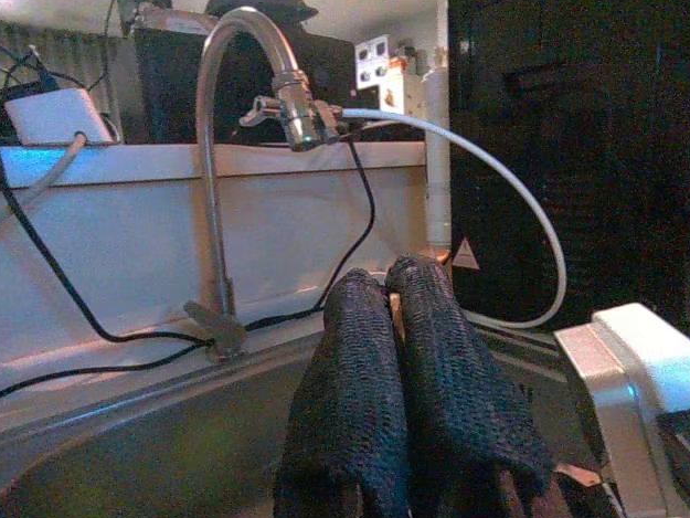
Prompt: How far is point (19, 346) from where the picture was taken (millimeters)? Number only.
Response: 429

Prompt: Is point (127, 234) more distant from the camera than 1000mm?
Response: No.

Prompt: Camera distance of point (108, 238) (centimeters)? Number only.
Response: 45.7

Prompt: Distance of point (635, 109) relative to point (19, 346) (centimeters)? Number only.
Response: 61.9

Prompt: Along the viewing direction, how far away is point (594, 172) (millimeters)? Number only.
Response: 441

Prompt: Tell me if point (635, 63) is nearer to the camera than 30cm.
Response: No.

